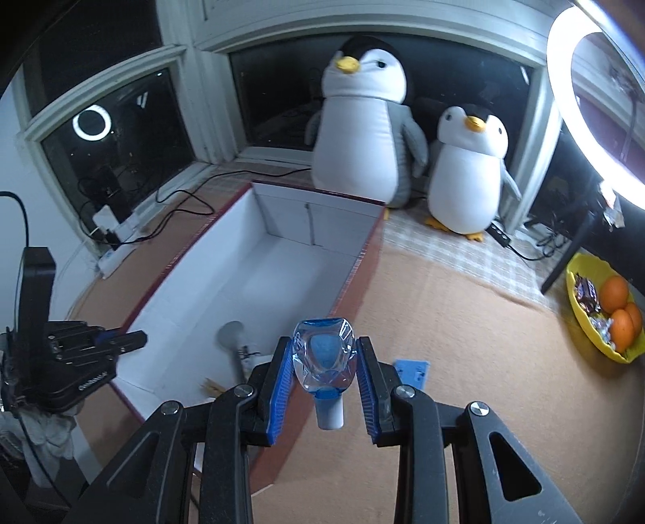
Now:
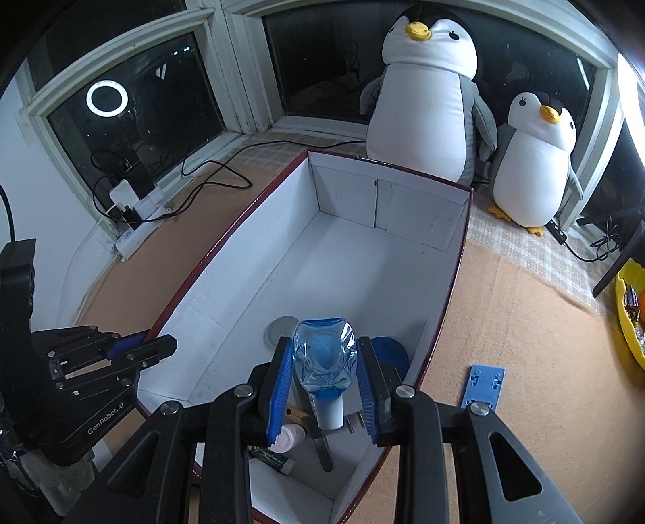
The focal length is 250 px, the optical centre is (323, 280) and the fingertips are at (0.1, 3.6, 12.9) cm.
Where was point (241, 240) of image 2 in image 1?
[198, 256]
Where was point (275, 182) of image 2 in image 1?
[225, 208]
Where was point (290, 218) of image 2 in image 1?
[239, 239]
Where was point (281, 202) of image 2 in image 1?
[231, 225]
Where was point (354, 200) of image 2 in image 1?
[294, 222]
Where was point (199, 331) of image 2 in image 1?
[162, 331]
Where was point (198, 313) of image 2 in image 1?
[161, 315]
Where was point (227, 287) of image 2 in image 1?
[185, 295]
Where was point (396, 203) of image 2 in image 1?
[326, 222]
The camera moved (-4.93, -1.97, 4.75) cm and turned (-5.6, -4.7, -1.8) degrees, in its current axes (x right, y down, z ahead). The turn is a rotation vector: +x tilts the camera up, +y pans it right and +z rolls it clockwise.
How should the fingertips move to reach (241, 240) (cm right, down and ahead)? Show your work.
Match in image 1: (198, 256)
Lens distortion: too large to triangulate
Depth ~ 22.3 cm
Right of the camera ~ -7.7 cm
Down from the camera ~ -3.8 cm
Offset = (right, down, depth) - fingertips = (-7.7, -3.8, 22.3) - (0.1, 3.6, 12.9) = (-7.8, -7.4, 9.4) cm
Would the fingertips close on that exact spot? no
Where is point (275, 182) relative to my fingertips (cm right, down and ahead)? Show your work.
Match in image 1: (225, 208)
Lens distortion: too large to triangulate
Depth ~ 23.4 cm
Right of the camera ~ -4.9 cm
Down from the camera ~ -9.8 cm
Offset = (right, down, depth) - fingertips = (-4.9, -9.8, 23.4) - (0.1, 3.6, 12.9) = (-5.0, -13.4, 10.5) cm
Would the fingertips close on that exact spot? no
